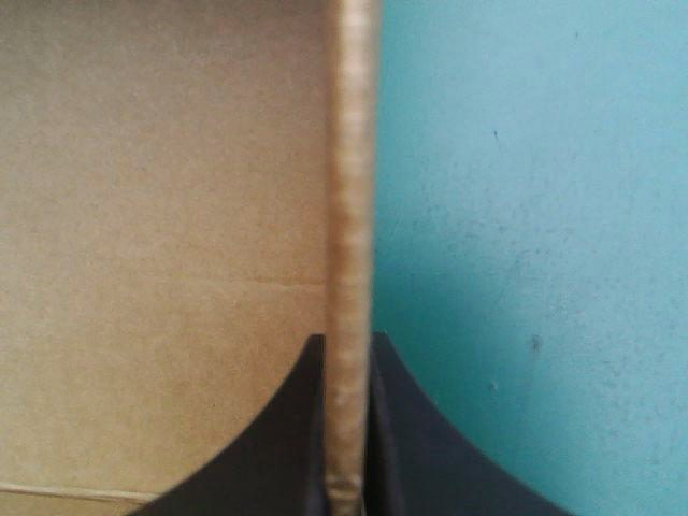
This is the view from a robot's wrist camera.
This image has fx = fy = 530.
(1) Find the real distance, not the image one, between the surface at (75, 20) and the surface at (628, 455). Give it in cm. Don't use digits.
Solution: Thirty-four centimetres.
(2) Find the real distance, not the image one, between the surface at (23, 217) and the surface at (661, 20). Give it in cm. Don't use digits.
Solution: Thirty-eight centimetres.
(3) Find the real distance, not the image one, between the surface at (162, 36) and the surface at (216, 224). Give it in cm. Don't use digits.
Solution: Five centimetres.
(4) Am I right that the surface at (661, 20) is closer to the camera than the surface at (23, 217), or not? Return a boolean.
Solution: False
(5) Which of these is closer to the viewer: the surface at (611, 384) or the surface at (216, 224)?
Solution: The surface at (216, 224).
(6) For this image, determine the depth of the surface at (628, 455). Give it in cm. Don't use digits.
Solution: Thirty centimetres.
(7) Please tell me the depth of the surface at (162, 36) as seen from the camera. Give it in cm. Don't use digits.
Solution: Fifteen centimetres.
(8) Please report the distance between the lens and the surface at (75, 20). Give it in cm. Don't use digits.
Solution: Fifteen centimetres.
